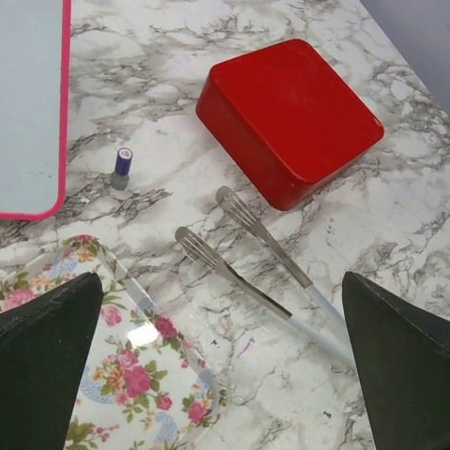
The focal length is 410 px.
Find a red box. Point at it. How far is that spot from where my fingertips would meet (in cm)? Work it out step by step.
Where the fingertips would meet: at (220, 281), depth ≈ 14.9 cm
Red box: at (284, 114), depth ≈ 48.1 cm
Forward = object depth - fingertip depth = 48.1 - 14.9 = 33.2 cm
Right of the fingertips ≈ 6.0 cm
Down from the fingertips ≈ -15.5 cm
Total distance = √(forward² + right² + down²) = √(33.2² + 6.0² + (-15.5)²) = 37.1 cm
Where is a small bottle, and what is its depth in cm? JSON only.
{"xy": [118, 180], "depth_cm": 41.8}
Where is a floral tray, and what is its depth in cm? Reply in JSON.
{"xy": [152, 396], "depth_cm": 35.7}
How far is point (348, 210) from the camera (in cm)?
54.1
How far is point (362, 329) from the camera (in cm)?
12.5
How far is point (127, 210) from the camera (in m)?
0.428
